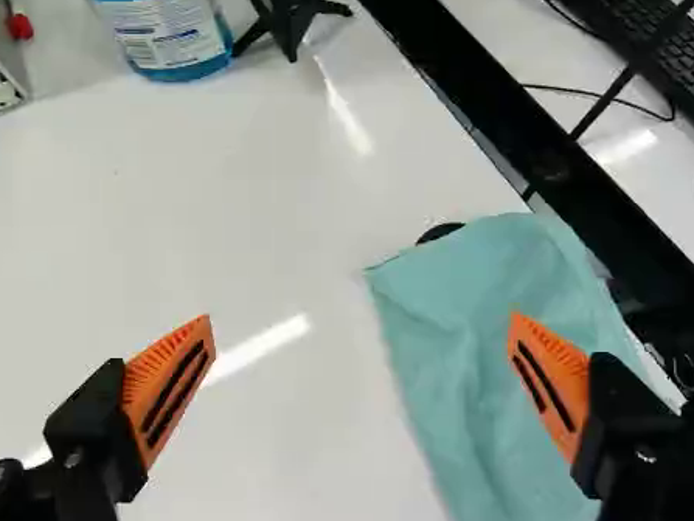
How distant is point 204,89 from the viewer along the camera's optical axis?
0.404m

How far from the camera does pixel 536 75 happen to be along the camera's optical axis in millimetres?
399

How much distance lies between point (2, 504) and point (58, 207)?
0.337 meters

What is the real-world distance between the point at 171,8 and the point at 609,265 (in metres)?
0.504

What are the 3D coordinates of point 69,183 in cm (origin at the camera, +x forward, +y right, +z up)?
(36.6, -27.0, 7.5)

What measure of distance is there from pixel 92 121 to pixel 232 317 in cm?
26.7

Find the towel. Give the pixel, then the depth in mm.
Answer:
[471,397], 277 mm

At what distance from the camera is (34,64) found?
0.418 metres

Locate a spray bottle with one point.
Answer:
(166,10)

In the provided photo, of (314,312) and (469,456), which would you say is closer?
(469,456)

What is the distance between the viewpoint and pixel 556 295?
28.7 cm

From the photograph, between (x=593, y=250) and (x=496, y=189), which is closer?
(x=496, y=189)

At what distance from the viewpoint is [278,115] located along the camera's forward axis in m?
0.392

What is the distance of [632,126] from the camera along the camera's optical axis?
376 mm

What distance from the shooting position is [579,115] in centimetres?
38.1

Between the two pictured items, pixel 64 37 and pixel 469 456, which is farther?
pixel 64 37

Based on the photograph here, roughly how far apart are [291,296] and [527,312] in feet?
0.634

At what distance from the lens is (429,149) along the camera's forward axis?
37.6cm

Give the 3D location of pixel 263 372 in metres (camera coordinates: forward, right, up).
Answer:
(0.307, -0.067, -0.090)
